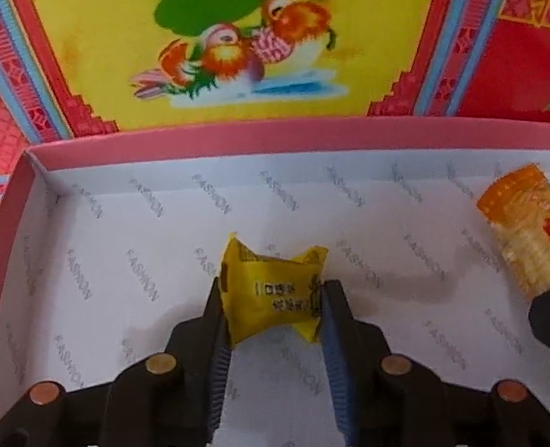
(1) camera to the spot at [159, 67] distance pls
A) 18.5cm
B) 3.6cm
C) 6.2cm
D) 10.8cm
Solution: D
(2) The spot at [159, 67] to the spot at [272, 282], how far?
A) 4.7cm
B) 1.9cm
C) 7.3cm
D) 3.0cm
Solution: C
(3) What's the z-distance of the spot at [537, 266] from the camera?
A) 16.2cm
B) 22.7cm
C) 11.5cm
Solution: C
(4) For the spot at [236, 204] and the spot at [320, 32], whose distance to the camera is larger?
A) the spot at [236, 204]
B) the spot at [320, 32]
Solution: A
